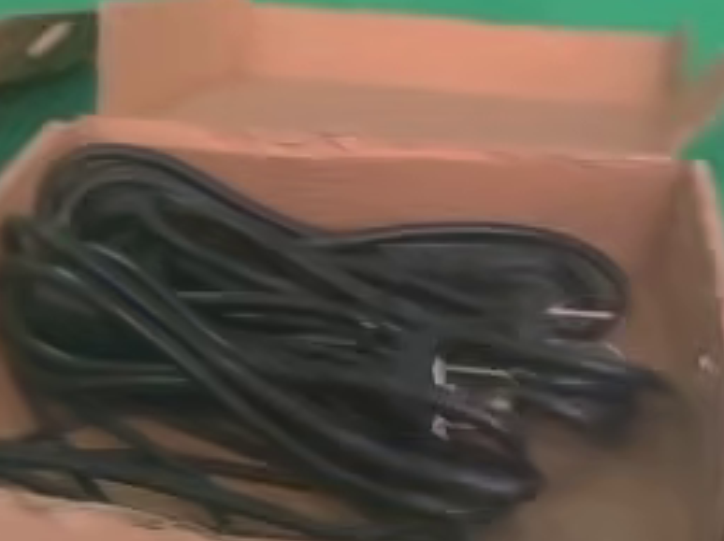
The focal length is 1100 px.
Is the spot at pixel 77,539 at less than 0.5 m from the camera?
Yes
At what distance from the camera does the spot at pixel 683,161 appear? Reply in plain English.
It's roughly 0.400 m from the lens.
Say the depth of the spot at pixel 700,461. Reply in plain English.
Somewhere near 0.316 m.
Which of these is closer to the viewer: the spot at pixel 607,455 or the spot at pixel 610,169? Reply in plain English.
It looks like the spot at pixel 607,455 is nearer.
